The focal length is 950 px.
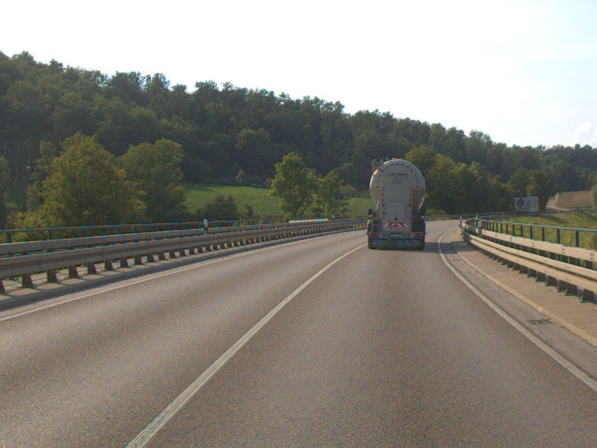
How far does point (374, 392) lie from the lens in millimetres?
7408

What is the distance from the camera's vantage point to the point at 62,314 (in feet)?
42.4

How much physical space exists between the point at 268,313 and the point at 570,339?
437 cm

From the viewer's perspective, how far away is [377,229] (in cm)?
4066

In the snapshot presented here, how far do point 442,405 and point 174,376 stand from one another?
8.00 ft

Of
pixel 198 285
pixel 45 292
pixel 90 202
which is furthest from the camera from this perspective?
pixel 90 202

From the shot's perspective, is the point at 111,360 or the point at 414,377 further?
the point at 111,360

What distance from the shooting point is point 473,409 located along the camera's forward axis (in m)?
6.89

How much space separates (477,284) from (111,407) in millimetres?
12488

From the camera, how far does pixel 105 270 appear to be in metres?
21.1

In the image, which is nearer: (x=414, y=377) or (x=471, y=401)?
(x=471, y=401)

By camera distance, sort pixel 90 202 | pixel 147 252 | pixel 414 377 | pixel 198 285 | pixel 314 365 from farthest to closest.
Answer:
pixel 90 202
pixel 147 252
pixel 198 285
pixel 314 365
pixel 414 377

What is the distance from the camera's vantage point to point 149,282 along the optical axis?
60.8 ft

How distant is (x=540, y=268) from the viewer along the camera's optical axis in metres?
20.1

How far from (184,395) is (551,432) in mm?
2799

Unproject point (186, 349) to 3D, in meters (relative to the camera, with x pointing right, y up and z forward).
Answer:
(-1.12, -1.20, 9.74)

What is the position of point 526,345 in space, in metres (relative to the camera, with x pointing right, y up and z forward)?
(2.41, -1.22, 9.91)

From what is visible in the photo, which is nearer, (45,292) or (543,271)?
(45,292)

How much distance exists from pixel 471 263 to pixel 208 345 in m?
16.4

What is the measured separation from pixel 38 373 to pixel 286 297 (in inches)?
290

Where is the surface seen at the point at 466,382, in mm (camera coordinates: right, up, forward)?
(1398, -1256, 7878)

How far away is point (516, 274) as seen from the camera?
19240mm

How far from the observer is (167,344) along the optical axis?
1017 cm
